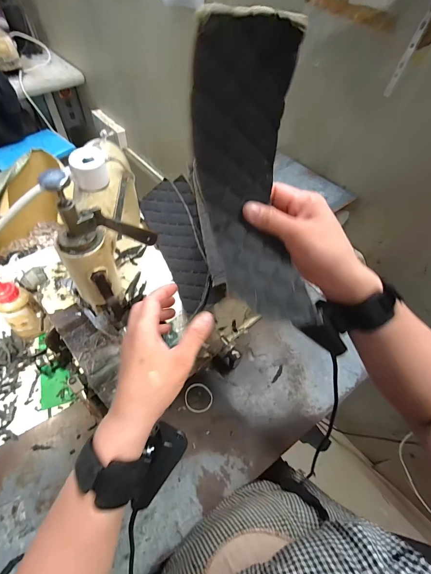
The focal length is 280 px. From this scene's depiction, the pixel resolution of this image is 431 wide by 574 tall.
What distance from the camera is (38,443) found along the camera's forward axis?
1.425 ft

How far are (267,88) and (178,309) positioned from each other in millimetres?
304

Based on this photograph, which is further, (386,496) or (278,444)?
(386,496)

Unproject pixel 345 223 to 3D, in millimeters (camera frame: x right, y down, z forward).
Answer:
(305, -150, 673)

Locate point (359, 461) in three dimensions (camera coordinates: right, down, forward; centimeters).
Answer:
(54.6, 66.4, 110.1)

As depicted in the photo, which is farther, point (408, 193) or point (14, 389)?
point (408, 193)

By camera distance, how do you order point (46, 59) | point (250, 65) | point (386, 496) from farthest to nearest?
point (46, 59) > point (386, 496) > point (250, 65)

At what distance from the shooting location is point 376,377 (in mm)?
325

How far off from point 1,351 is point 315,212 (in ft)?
1.807

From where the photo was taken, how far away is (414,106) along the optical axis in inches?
18.70

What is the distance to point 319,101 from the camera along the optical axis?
58.1 centimetres

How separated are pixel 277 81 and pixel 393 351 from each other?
26.8 cm

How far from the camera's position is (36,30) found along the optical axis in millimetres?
1384

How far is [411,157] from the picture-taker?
517 millimetres

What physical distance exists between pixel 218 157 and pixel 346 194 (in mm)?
493

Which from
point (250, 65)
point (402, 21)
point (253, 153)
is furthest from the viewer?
point (402, 21)

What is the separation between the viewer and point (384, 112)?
51.4 centimetres

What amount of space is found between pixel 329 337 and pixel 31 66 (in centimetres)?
176.1

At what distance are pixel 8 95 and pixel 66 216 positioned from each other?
4.614ft

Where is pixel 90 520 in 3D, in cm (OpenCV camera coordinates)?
(-9.1, 17.0, 20.8)

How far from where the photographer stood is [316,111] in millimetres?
595

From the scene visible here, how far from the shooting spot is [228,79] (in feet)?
0.644

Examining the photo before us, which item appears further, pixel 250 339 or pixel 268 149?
pixel 250 339
